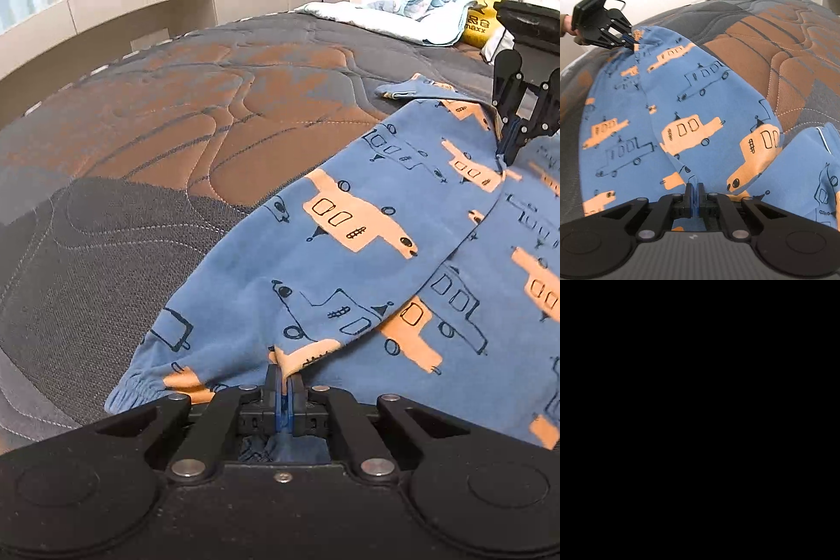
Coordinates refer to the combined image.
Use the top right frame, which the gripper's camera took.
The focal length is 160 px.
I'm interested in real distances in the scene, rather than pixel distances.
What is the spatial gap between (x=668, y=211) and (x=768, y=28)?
0.446m

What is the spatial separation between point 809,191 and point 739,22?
1.404 ft

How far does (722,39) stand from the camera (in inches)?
11.62

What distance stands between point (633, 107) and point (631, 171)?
0.339ft

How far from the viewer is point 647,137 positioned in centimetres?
20.0

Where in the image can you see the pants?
(691, 107)

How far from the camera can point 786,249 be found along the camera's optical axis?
0.039 metres

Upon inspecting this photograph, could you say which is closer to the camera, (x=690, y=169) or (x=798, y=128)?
(x=690, y=169)

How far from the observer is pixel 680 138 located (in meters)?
0.168

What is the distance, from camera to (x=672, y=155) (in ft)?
0.533

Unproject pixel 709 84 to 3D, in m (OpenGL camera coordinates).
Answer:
(0.012, 0.067, -0.185)

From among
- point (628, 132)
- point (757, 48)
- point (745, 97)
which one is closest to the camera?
point (745, 97)

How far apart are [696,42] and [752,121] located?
25.6 cm

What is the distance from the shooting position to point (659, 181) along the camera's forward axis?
0.556ft

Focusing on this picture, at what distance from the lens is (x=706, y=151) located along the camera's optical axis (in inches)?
6.02

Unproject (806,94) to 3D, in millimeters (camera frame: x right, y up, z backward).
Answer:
(169, 75, -204)

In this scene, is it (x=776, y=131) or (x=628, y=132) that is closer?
(x=776, y=131)

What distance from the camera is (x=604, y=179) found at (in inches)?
7.33
